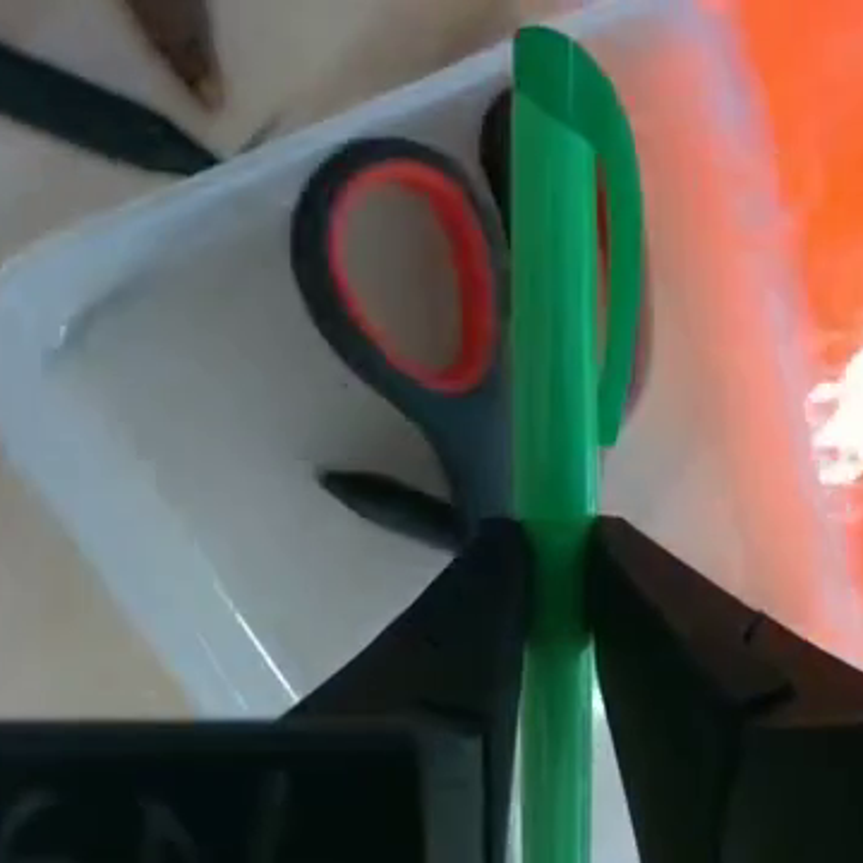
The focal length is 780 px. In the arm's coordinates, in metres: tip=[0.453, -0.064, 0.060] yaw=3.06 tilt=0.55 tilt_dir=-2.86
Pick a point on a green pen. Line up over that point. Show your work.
Green pen: at (552, 360)
Where the gripper would land: (400, 472)
Offset right in the picture ≈ -0.006 m (measured in the arm's xy plane; from this camera angle, the point appears right of the landing spot)
Offset up in the picture ≈ 0.029 m
Picture right, in the arm's axes = (cos(yaw), sin(yaw)) = (cos(3.06), sin(3.06)) = (-0.997, 0.082)
Picture up, in the arm's axes = (-sin(yaw), cos(yaw)) = (-0.082, -0.997)
Move = offset right × picture right + offset up × picture up = -0.006 × (-0.997, 0.082) + 0.029 × (-0.082, -0.997) = (0.004, -0.029) m
Goal = tip + move = (0.453, -0.064) + (0.004, -0.029) = (0.457, -0.093) m
Distance to move = √(0.004² + (-0.029)²) = 0.029 m
Lined up to begin with (within 0.02 m)? 0.029 ≥ 0.02, so no
